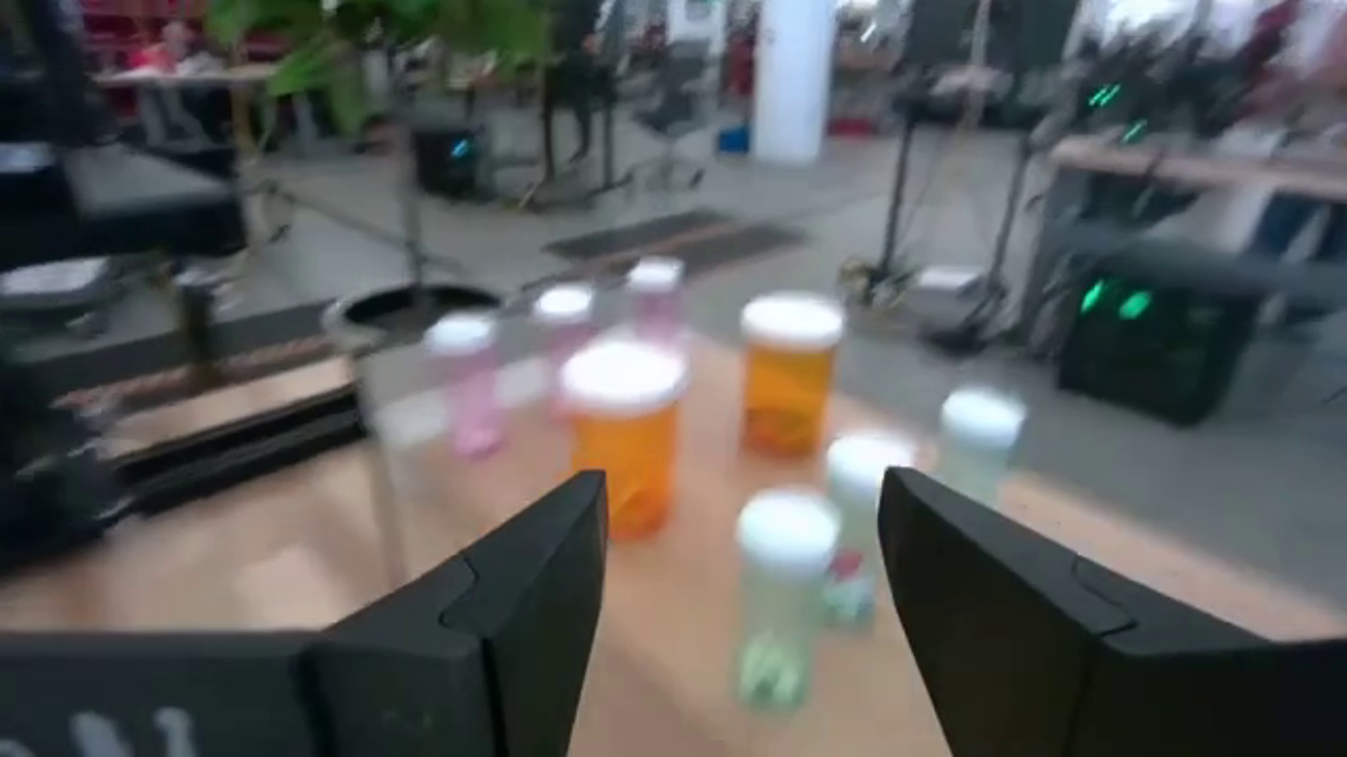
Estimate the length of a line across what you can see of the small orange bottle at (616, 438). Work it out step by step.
True size ≈ 4.1 cm
Edges: (572, 433), (677, 446)
Size in pixels = √((677 − 572)² + (446 − 433)²) = 106 px
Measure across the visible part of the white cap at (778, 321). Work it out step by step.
True size ≈ 4.7 cm
Edges: (741, 321), (845, 321)
Size in pixels = 845 − 741 = 104 px
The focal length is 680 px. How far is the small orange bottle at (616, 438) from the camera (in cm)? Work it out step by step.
Depth = focal length × true size / size in pixels = 680 × 4.1 / 106 = 26.3 cm
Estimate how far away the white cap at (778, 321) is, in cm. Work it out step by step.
Depth = focal length × true size / size in pixels = 680 × 4.7 / 104 = 30.7 cm
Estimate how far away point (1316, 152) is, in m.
2.00
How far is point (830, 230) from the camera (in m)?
3.82
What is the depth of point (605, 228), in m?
3.83
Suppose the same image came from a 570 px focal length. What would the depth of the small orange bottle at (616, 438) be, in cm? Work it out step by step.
Depth = focal length × true size / size in pixels = 570 × 4.1 / 106 = 22.0 cm
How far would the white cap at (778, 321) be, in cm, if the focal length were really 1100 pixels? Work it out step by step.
Depth = focal length × true size / size in pixels = 1100 × 4.7 / 104 = 49.7 cm
